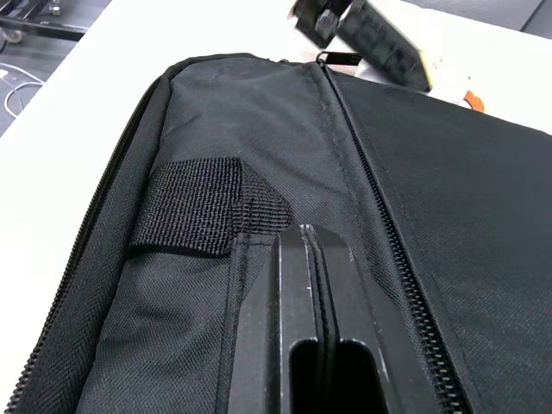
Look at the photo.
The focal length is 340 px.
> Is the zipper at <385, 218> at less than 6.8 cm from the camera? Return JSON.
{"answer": false}
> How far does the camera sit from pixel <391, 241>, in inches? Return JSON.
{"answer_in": 4.3}
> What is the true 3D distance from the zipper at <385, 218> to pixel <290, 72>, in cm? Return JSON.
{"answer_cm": 12.3}
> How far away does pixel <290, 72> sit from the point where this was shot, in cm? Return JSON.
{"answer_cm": 20.1}
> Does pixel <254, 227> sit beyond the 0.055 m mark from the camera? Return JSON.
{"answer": true}
